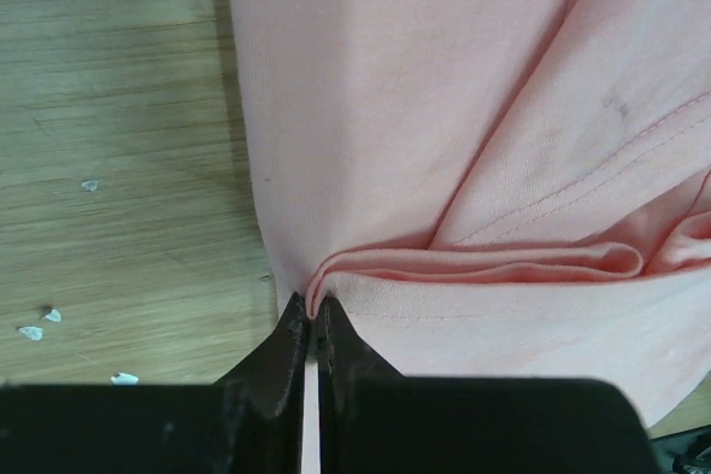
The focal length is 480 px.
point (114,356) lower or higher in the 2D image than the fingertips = lower
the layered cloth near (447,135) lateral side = right
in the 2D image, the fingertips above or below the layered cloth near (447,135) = below
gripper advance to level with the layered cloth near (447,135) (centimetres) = 2.5
